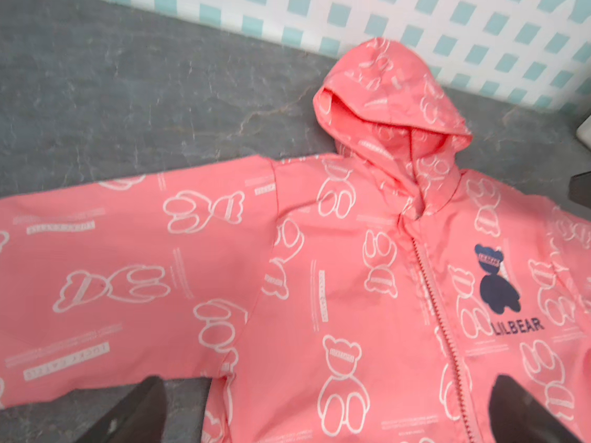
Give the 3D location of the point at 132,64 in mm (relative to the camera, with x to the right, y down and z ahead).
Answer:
(-180, -165, 398)

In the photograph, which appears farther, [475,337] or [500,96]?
[500,96]

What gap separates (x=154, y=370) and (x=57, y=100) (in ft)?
0.874

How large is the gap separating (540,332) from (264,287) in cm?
27.3

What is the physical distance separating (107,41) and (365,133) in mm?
310

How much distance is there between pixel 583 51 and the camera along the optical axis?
1.776ft

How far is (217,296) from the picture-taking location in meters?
0.271

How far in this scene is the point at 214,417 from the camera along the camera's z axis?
241mm

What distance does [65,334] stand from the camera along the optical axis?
0.231m

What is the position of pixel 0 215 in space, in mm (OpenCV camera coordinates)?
(-215, -5, 276)

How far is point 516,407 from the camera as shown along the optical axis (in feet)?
0.261

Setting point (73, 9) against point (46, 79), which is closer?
point (46, 79)

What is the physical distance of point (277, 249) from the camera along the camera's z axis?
0.977 feet

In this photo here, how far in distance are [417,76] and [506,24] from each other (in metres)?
0.238

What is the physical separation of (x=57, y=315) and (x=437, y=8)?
1.860 feet

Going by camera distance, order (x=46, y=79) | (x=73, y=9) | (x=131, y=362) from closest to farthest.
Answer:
(x=131, y=362) < (x=46, y=79) < (x=73, y=9)

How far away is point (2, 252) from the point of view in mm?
256

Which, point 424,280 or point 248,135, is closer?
point 424,280

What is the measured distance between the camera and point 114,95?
370 millimetres

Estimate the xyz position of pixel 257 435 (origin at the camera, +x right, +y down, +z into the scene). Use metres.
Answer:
(-0.023, 0.131, 0.242)

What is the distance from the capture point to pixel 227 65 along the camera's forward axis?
43.6 centimetres

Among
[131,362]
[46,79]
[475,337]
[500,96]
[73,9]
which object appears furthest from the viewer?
[500,96]

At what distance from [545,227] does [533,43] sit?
1.080 ft
